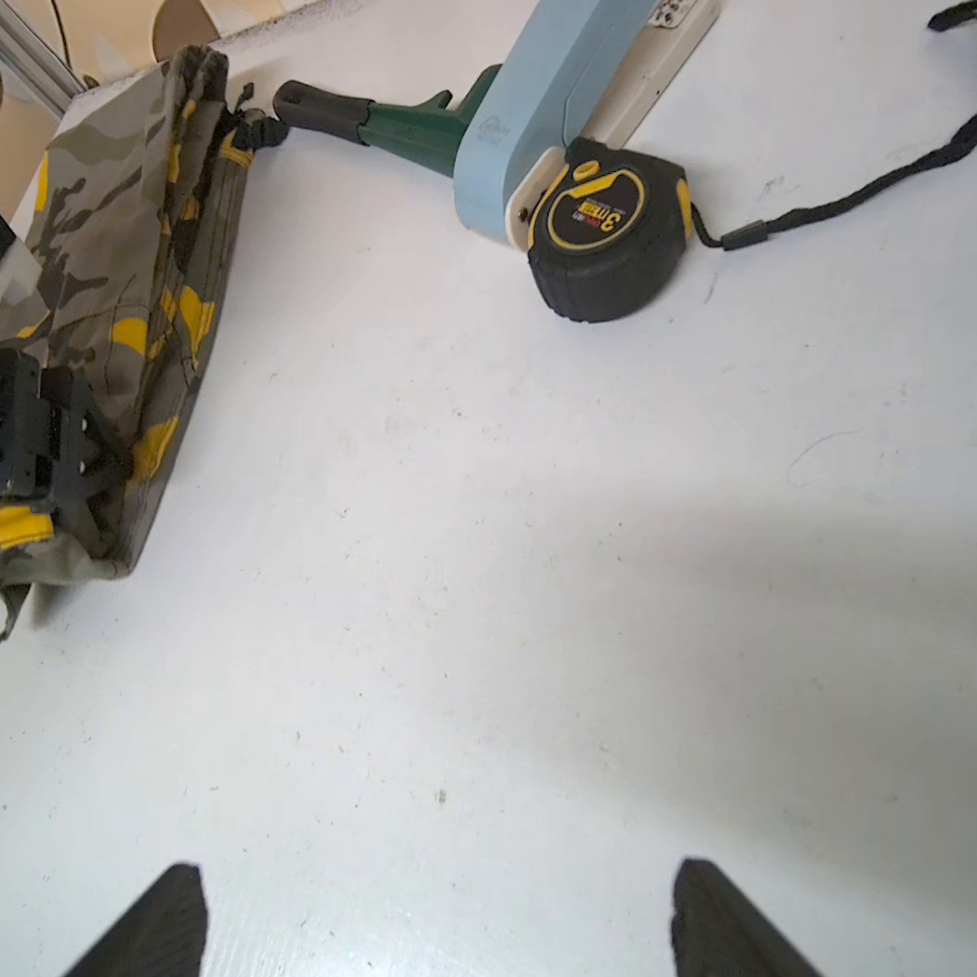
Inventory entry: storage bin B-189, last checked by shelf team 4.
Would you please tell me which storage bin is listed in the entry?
Bin B-189
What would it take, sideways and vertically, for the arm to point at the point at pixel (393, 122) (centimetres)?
1.7 to the left; 12.7 up
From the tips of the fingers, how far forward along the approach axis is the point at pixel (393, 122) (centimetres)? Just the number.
35.3
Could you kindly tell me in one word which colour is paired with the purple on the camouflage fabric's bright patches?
Yellow
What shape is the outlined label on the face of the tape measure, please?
The label is roughly oval.
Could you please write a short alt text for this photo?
A tape measure, a green-handled tool and a camouflage fabric item lie on a scuffed white surface.
